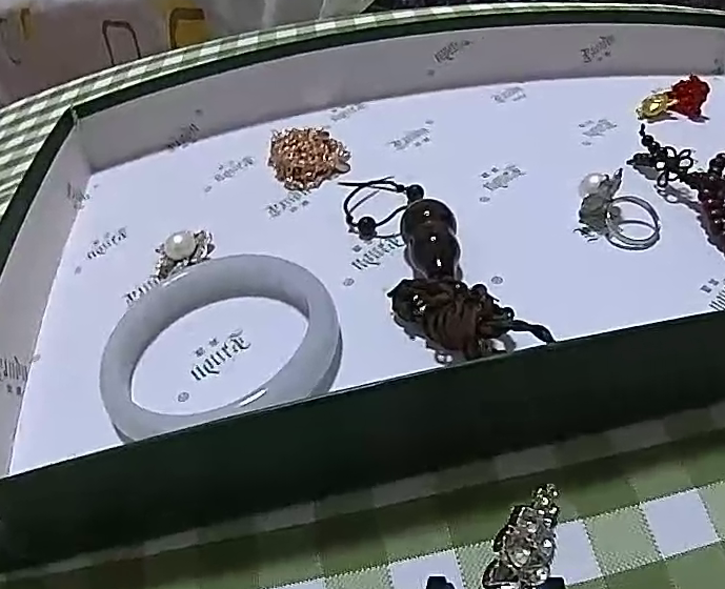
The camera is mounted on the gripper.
Distance from camera to pixel [81, 371]: does it exceed 0.3 meters? Return a boolean.
Answer:
False
Estimate the distance that separates pixel [496, 155] and pixel [294, 55]. In m, please.
Answer:
0.105 meters.
How much farther into the scene does pixel [16, 145] lie than pixel [630, 41]? In m, please.
Answer:
0.115 meters.
What's the camera depth reading for pixel [294, 55]? In m, please.
Answer:
0.278 meters.
is pixel [496, 155] further away than 0.1 meters from cam
Return a boolean.
Answer:
True
Looking at this photo, what's the depth of pixel [80, 171]? In m, please.
Answer:
0.275 meters.
